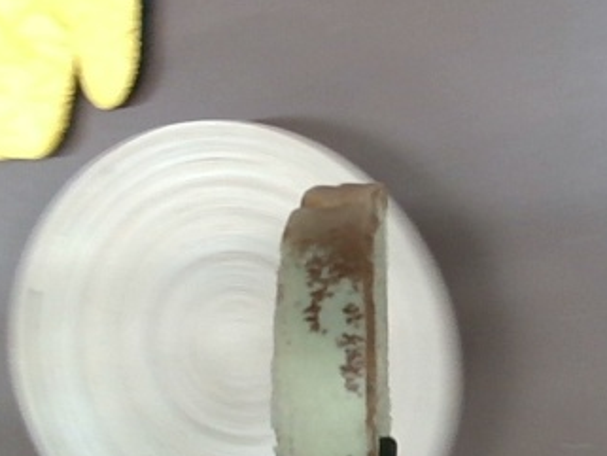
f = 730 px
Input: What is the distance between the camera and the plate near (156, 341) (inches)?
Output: 20.3in
